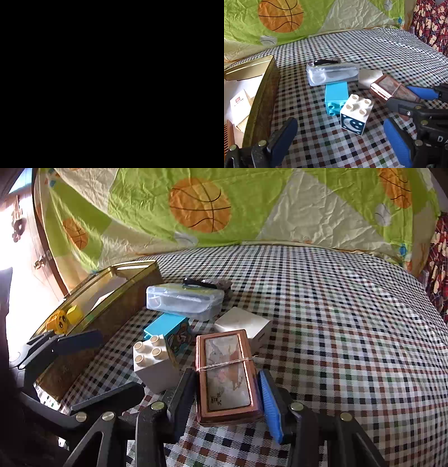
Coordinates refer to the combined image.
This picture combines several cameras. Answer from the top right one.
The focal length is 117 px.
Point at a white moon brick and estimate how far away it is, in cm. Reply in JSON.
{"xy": [356, 114], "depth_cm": 12.2}
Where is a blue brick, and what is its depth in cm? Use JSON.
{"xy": [335, 96], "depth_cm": 15.3}
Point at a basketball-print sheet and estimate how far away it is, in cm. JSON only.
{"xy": [282, 13], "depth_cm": 29.3}
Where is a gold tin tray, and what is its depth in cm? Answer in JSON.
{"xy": [265, 82], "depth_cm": 15.7}
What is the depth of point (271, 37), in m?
0.335
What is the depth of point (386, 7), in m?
0.442
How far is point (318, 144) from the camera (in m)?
0.132
